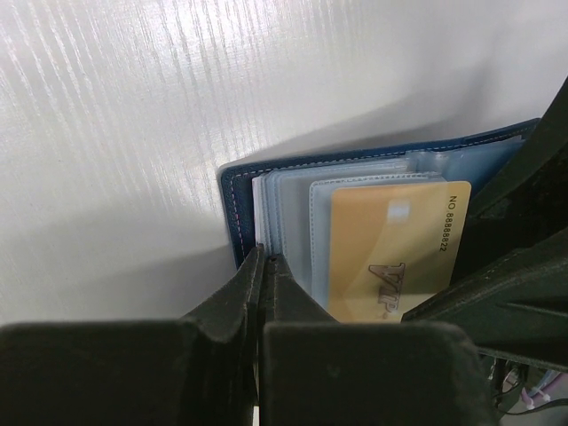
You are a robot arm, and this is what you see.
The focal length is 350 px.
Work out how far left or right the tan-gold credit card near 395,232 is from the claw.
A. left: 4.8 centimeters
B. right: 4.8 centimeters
B
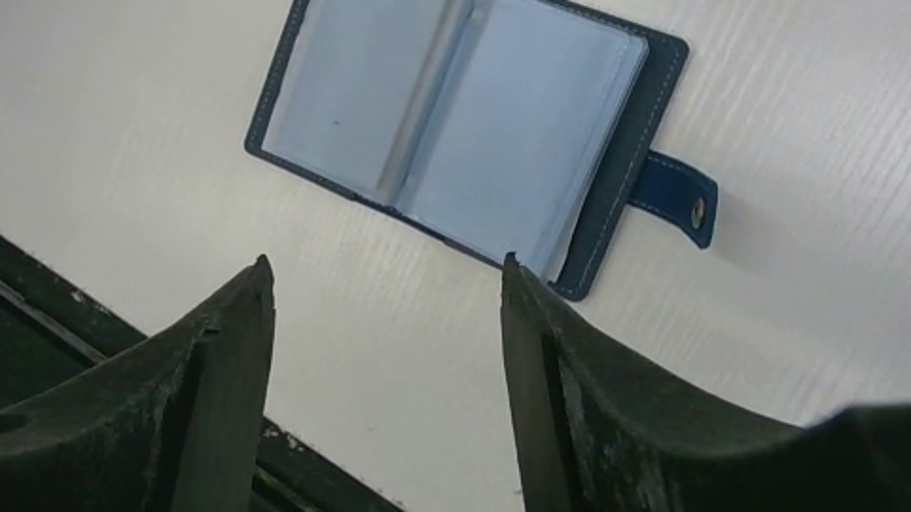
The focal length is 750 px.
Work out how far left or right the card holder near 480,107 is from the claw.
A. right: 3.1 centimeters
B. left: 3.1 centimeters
A
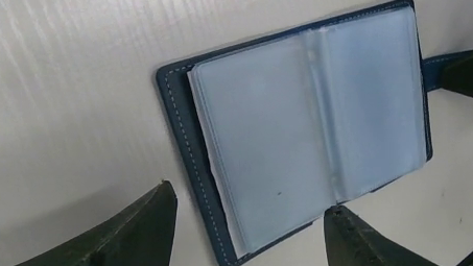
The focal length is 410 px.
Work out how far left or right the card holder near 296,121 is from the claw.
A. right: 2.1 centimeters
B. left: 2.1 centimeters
A
